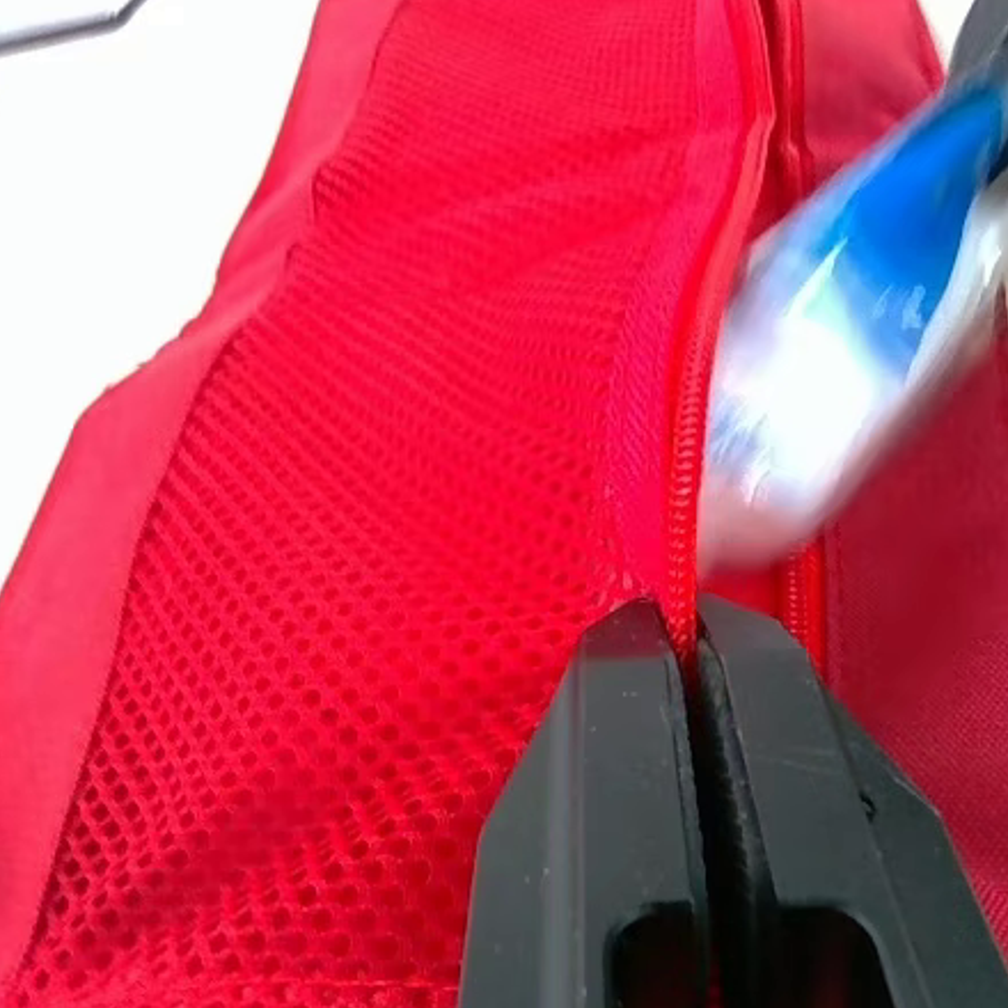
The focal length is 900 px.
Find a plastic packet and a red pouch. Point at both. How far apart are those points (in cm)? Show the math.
Plastic packet: pixel (857, 310), depth ≈ 12.9 cm
Red pouch: pixel (319, 560), depth ≈ 14.3 cm
Difference in the image plane ≈ 8.9 cm
Depth difference = 14.3 − 12.9 = 1.4 cm
Total distance = √(difference in the image plane² + depth difference²) = √(8.9² + 1.4²) = 9.0 cm
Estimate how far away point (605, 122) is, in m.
0.186
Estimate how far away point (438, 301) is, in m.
0.173
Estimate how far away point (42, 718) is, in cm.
14.7
